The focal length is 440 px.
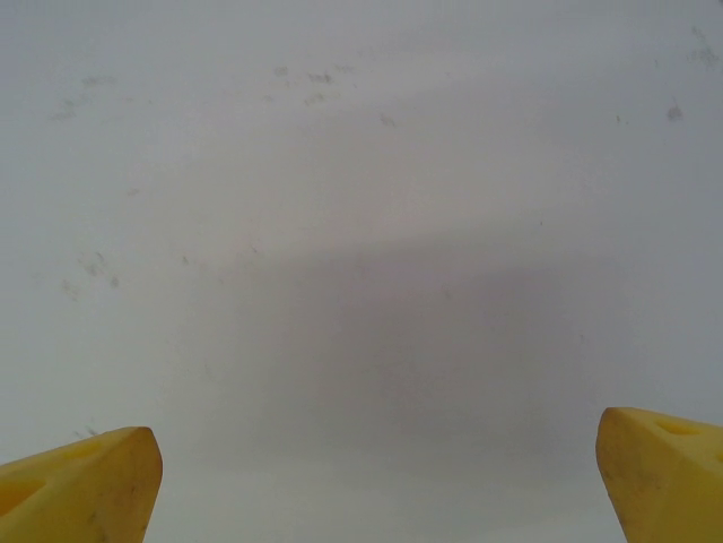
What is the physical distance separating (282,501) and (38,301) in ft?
0.495

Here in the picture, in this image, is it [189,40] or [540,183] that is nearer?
[540,183]

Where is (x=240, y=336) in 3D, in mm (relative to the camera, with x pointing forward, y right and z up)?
(190, -53, -28)

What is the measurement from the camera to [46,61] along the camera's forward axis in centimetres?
28.8

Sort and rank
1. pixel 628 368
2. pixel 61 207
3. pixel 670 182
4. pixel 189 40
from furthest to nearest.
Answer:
pixel 189 40 → pixel 61 207 → pixel 670 182 → pixel 628 368

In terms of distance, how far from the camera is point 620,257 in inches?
7.37

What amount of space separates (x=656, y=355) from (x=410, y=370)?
0.095 meters

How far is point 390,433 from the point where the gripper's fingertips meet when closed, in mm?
77

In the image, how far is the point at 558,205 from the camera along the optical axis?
0.202 metres

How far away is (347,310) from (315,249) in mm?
34

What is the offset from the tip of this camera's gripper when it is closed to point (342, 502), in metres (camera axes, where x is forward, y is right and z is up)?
(0.064, -0.008, -0.047)

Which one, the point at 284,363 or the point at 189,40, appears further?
the point at 189,40

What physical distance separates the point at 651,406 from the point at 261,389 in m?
0.148

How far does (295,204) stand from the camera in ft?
0.712

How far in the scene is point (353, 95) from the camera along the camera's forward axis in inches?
9.68

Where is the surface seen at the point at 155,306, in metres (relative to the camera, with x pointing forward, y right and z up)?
(0.200, -0.095, -0.016)

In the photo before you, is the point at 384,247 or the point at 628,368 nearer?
the point at 628,368

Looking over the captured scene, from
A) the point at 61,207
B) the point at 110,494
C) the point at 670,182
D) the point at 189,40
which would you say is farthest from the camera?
the point at 189,40

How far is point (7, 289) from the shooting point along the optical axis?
0.213 m

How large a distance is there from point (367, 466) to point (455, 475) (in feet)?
0.105

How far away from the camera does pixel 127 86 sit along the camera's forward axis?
0.884ft

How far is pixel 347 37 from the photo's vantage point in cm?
26.8

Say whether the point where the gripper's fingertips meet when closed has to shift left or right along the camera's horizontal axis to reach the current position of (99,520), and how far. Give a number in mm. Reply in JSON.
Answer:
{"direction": "left", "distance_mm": 47}

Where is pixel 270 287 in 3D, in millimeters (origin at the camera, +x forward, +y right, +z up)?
(198, -42, -8)

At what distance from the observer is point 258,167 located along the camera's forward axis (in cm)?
23.0

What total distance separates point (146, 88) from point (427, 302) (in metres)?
0.217

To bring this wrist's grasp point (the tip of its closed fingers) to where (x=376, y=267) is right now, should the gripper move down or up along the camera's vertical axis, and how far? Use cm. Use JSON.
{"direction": "up", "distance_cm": 3.7}
